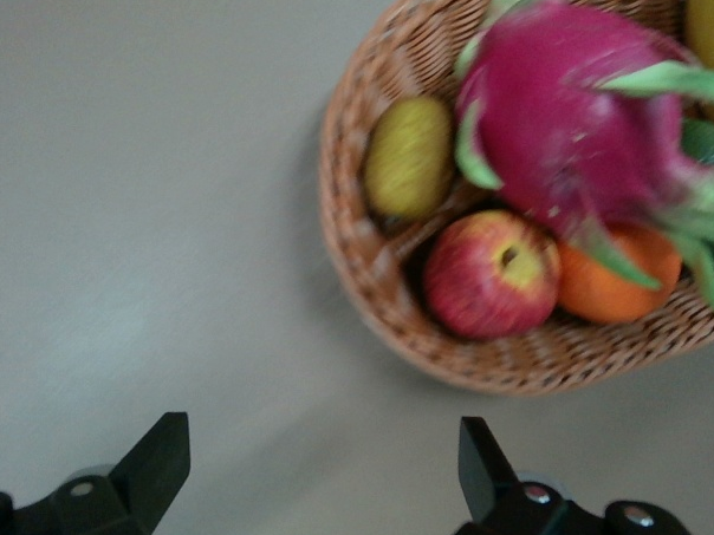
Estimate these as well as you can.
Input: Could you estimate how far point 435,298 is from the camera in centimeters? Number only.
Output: 25.3
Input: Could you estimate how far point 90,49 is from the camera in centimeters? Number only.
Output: 28.6
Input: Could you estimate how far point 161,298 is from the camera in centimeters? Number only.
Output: 30.5
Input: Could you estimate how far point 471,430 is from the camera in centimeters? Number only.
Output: 13.8
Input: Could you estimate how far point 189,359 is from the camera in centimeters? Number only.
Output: 31.0
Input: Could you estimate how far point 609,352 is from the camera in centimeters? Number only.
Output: 27.1
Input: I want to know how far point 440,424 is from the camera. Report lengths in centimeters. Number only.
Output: 32.8
